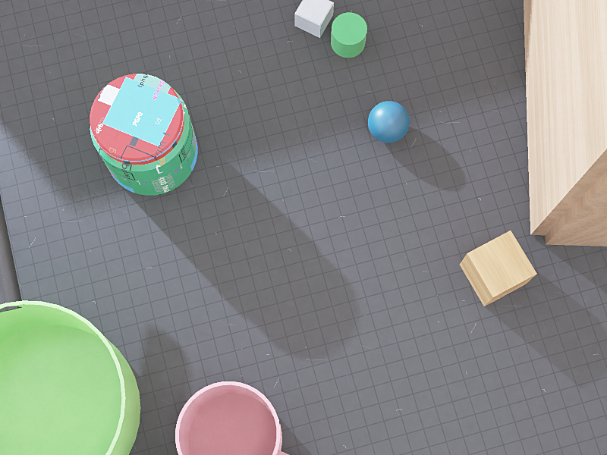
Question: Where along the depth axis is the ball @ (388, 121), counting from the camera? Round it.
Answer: It's roughly 93 cm from the lens.

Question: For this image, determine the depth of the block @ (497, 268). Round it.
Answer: About 89 cm.

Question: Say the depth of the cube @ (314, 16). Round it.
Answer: That's 97 cm.

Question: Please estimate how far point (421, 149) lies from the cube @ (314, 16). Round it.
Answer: Somewhere around 17 cm.

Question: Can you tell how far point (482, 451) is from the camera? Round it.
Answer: I'd say 89 cm.

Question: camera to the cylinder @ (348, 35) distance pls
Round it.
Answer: 97 cm from the camera.

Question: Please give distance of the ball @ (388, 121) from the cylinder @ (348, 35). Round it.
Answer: About 10 cm apart.

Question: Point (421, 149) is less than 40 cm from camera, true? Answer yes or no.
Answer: No

